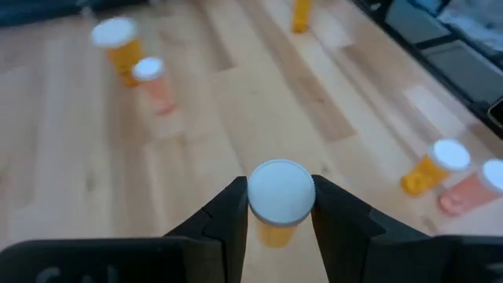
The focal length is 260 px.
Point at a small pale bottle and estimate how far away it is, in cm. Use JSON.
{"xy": [149, 71], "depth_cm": 24.9}
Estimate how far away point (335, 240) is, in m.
0.08
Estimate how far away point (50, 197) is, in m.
0.24
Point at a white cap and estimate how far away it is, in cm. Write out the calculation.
Position in the image: (281, 192)
Edge pixels: (281, 159), (281, 226)
Size in pixels = 226 - 159 = 67 px
True size: about 2.6 cm
Distance = focal length * true size / size in pixels = 260 * 2.6 / 67 = 10.1 cm
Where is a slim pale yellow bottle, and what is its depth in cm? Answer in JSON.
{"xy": [446, 159], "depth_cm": 19.2}
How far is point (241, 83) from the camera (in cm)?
32.3
